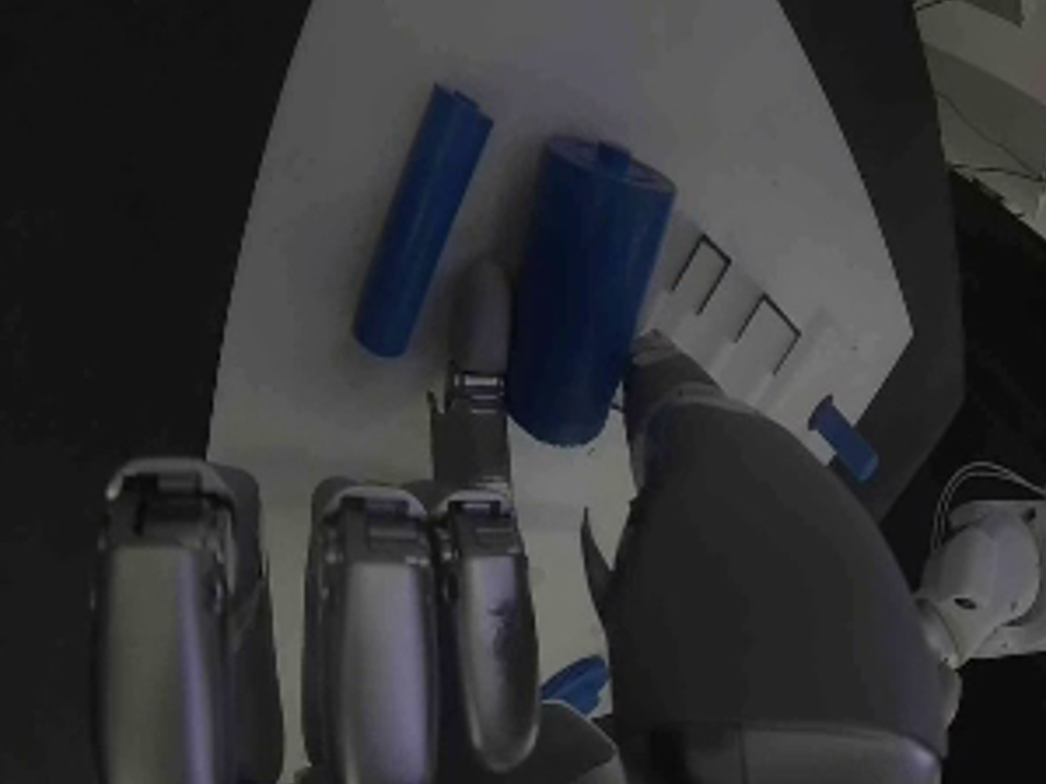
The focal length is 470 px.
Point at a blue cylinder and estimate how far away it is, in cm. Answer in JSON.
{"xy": [599, 218], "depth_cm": 9.8}
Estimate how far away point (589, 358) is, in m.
0.113
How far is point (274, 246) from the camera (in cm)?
9.5
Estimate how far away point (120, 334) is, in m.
0.088
